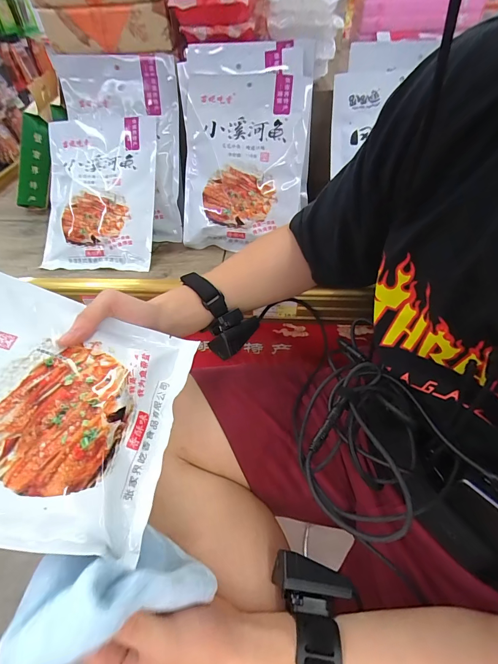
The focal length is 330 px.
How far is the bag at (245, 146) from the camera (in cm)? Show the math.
Opposite edges: (237, 43), (237, 251)
Physical size ≈ 35.0 cm
Apparent size = 251 − 43 = 208 px
Depth = focal length × physical size ÷ apparent size = 330 × 35.0 ÷ 208 = 55.5 cm
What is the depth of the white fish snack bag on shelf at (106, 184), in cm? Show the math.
Opposite edges: (98, 120), (98, 269)
Physical size ≈ 27.0 cm
Apparent size = 269 − 120 = 149 px
Depth = focal length × physical size ÷ apparent size = 330 × 27.0 ÷ 149 = 59.8 cm
